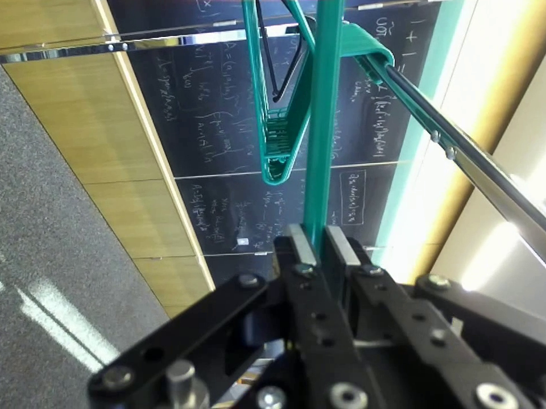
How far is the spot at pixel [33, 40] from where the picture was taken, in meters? Approx. 1.821 meters
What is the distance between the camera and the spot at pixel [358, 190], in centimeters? Approx. 284.1 centimeters
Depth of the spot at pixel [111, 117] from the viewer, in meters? Approx. 2.222 meters
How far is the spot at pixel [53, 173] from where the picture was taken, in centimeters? Approx. 233.6 centimeters
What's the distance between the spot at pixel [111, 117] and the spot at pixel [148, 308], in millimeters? Approx. 2293 millimeters
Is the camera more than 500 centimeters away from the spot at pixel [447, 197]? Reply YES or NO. NO
